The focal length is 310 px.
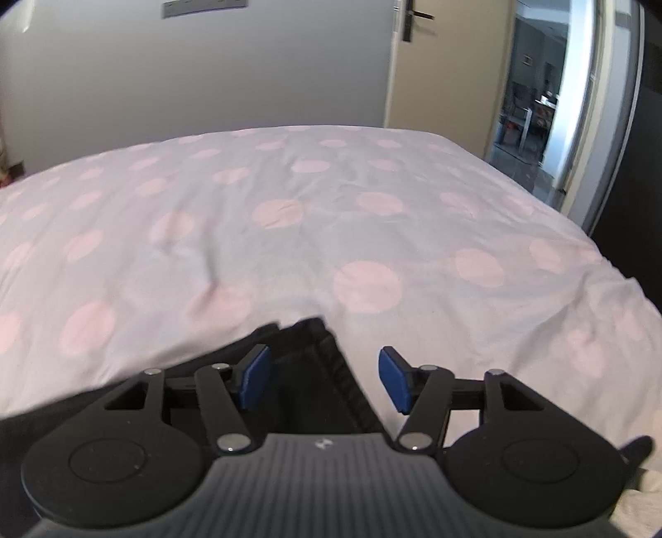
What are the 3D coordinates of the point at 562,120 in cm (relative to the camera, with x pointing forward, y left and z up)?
(185.6, -204.5, 137.8)

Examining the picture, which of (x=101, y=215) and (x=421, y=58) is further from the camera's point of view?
(x=421, y=58)

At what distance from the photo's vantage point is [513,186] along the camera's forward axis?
572 mm

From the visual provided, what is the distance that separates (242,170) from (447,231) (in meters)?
0.362

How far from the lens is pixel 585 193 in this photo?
106.8 centimetres

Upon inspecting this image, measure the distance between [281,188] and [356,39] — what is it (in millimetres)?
1262

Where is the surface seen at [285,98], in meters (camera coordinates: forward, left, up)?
(1.307, 0.206, 0.865)

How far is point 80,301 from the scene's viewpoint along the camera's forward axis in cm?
25.9

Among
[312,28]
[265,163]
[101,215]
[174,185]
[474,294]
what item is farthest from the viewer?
[312,28]

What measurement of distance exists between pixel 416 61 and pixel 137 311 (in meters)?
1.626

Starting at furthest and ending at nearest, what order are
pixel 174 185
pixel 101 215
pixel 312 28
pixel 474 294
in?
1. pixel 312 28
2. pixel 174 185
3. pixel 101 215
4. pixel 474 294

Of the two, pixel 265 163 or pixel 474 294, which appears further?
pixel 265 163

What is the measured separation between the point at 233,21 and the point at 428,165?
47.89 inches

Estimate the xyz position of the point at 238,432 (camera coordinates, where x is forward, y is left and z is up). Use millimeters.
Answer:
(60, 20, -34)

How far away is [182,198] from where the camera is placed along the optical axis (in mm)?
430

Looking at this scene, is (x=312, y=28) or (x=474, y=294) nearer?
(x=474, y=294)

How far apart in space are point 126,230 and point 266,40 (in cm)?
128.1

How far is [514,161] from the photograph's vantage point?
2624 mm

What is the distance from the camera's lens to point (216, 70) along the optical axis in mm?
1139

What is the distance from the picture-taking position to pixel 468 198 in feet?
1.597

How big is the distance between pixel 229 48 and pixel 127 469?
5.181 ft

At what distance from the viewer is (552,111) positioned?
2389mm

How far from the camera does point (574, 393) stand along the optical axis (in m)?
0.211
